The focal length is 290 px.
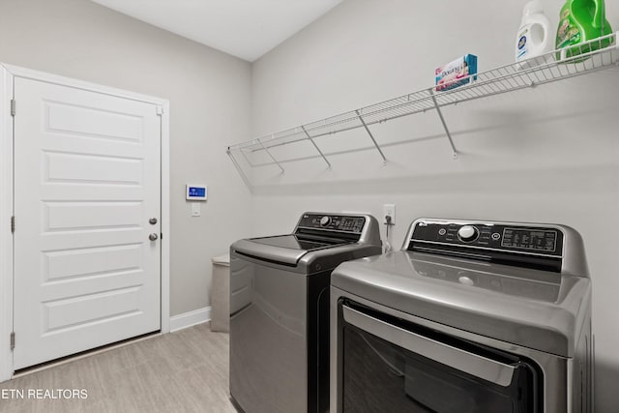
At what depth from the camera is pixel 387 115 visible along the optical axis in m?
1.74

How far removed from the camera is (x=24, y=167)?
1.90 m

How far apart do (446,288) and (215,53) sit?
289 cm

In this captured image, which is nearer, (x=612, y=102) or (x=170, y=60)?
(x=612, y=102)

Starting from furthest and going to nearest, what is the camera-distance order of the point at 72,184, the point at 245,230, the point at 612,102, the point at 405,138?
the point at 245,230 > the point at 72,184 > the point at 405,138 > the point at 612,102

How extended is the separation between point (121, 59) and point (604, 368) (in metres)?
3.33

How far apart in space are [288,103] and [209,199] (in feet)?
3.80

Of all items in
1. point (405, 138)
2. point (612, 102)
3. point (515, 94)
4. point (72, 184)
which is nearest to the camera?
point (612, 102)

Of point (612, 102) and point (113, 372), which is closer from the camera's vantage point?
point (612, 102)

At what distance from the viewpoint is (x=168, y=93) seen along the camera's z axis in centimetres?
252

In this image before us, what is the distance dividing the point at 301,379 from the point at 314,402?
0.12 meters

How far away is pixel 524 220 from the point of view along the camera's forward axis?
126cm

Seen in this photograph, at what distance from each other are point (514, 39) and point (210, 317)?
9.76 ft

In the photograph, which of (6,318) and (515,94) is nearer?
(515,94)

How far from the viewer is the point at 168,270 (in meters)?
2.52

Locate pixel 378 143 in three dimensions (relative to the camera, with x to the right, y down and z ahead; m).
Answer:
(0.43, -0.39, 1.82)

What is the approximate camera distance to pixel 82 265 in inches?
83.7

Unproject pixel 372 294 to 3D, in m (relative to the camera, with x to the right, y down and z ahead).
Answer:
(0.19, 0.27, 0.89)

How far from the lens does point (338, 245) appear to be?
149cm

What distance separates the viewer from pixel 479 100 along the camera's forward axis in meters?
1.39

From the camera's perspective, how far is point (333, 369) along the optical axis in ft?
3.47

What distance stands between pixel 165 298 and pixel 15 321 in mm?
909

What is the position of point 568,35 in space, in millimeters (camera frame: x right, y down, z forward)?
(826, -546, 933)
